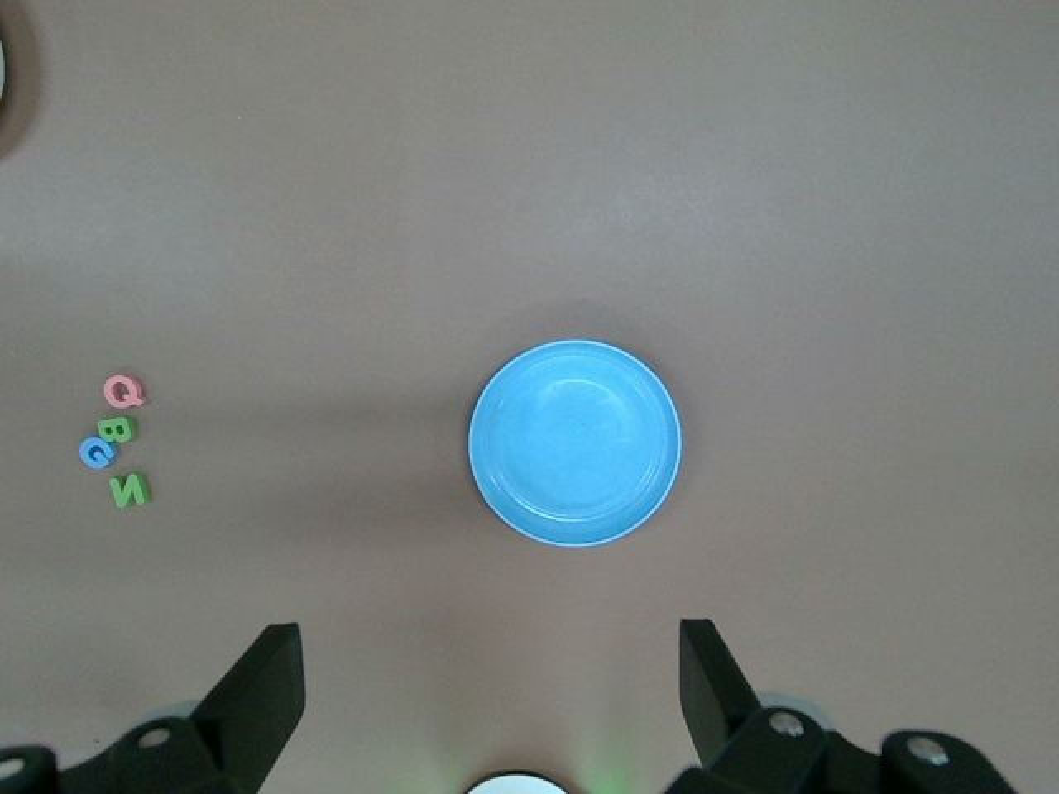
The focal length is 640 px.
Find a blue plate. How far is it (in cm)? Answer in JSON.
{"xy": [575, 425], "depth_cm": 61.0}
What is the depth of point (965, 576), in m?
0.63
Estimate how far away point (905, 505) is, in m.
0.62
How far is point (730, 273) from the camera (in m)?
0.59
